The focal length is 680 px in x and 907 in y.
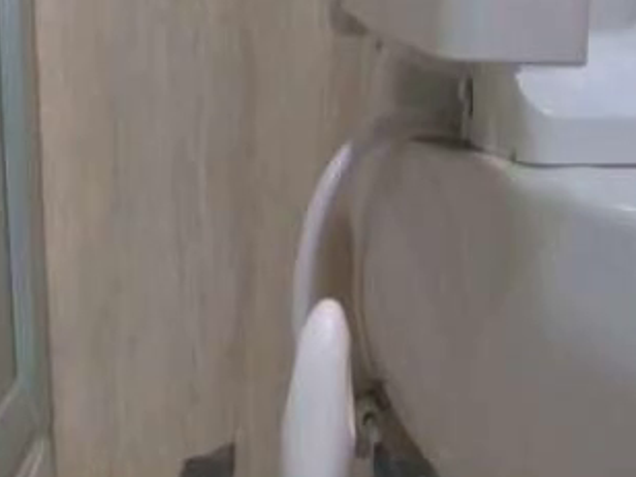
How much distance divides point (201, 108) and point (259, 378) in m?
0.23

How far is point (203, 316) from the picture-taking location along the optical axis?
710 millimetres

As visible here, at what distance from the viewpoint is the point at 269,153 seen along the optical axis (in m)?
0.71

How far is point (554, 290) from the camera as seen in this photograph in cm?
35.7

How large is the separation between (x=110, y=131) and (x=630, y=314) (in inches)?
20.56

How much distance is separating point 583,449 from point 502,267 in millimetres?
89

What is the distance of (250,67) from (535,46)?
44.8 cm

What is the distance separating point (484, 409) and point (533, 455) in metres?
0.05

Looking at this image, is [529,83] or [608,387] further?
[529,83]

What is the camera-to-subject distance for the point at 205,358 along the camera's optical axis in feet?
2.35

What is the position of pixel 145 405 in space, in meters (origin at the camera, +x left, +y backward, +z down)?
(0.188, -0.701, 0.133)

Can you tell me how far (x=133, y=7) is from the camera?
67.5 cm

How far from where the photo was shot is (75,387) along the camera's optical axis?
686 millimetres

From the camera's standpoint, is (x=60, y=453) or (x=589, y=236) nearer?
(x=589, y=236)

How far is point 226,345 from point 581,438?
438 mm

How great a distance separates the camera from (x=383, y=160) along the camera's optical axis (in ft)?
1.93

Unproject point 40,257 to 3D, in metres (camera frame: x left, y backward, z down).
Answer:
(0.290, -0.675, 0.014)

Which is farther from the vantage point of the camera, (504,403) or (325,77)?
(325,77)

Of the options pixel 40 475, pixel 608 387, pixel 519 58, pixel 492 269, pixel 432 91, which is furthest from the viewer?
pixel 40 475

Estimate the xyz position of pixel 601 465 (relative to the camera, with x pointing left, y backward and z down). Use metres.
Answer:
(-0.142, -0.343, 0.086)

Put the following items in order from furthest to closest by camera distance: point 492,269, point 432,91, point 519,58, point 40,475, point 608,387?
point 40,475 → point 432,91 → point 492,269 → point 608,387 → point 519,58

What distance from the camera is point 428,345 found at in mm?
509

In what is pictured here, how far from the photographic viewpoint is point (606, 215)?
32.7 cm
